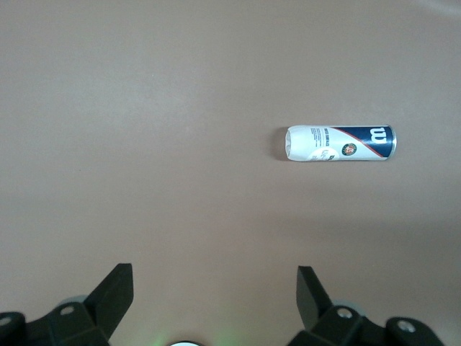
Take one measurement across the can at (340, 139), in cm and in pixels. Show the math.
Real size ≈ 7.1 cm
Opposite edges: (340, 126), (340, 160)
Apparent size = 160 - 126 = 34 px
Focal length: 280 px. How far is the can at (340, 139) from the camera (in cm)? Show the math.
Distance = focal length × real size / apparent size = 280 × 7.1 / 34 = 58.5 cm
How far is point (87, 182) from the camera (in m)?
0.64
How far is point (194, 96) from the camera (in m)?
0.61
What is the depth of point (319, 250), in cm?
66.8
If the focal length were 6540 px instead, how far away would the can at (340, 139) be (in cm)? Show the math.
Distance = focal length × real size / apparent size = 6540 × 7.1 / 34 = 1365.7 cm
